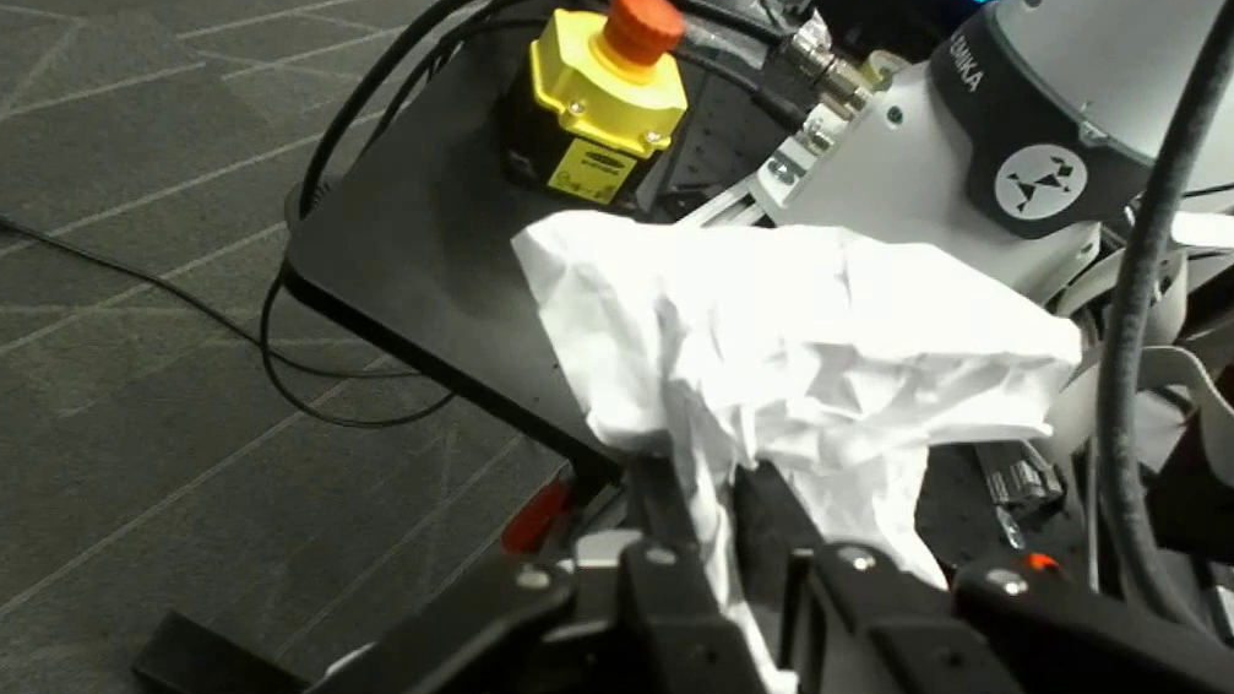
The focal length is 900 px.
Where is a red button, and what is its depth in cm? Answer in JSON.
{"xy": [642, 21], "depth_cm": 43.7}
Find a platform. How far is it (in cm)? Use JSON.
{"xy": [441, 291], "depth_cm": 41.6}
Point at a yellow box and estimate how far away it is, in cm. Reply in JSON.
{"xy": [612, 106], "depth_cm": 45.5}
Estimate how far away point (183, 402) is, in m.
1.16
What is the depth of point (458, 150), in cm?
48.1
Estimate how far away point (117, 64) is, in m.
1.45
